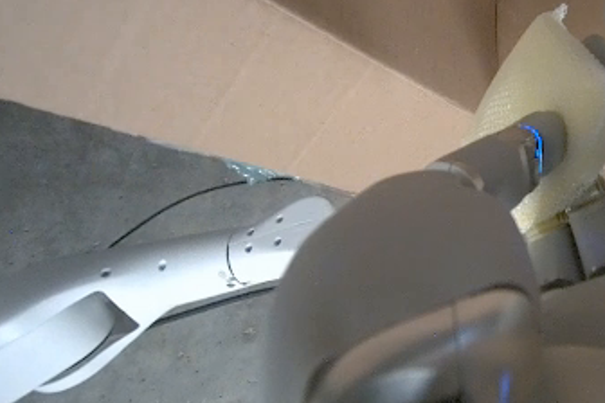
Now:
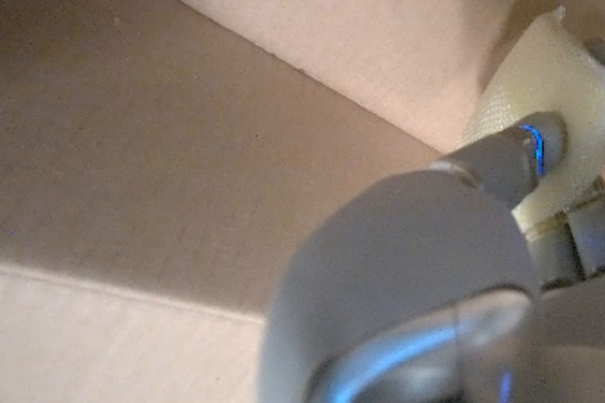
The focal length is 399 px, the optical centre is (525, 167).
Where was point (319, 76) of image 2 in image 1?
out of view
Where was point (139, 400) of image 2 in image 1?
[171, 47]
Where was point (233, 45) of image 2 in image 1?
out of view
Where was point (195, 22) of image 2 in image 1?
out of view
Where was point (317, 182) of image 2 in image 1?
out of view
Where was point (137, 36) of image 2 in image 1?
out of view
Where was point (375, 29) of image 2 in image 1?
out of view
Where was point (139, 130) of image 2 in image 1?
out of view
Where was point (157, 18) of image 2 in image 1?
out of view
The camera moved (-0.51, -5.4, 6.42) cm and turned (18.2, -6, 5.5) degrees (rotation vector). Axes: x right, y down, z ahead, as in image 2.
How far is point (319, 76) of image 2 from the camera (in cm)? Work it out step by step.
Match in image 1: out of view, so can't triangulate
Estimated depth ≈ 23.2 cm
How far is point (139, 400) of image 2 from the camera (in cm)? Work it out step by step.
Match in image 1: (171, 47)
Lens distortion: small, but non-square pixels can throw off triangulation
Estimated depth ≈ 15.2 cm
